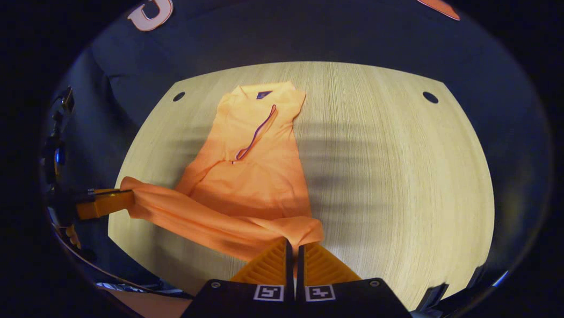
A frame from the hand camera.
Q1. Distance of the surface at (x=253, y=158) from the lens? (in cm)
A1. 30.4

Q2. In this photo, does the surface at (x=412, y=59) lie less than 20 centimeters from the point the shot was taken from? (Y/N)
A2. N

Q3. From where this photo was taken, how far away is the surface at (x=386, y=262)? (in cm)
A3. 17.9

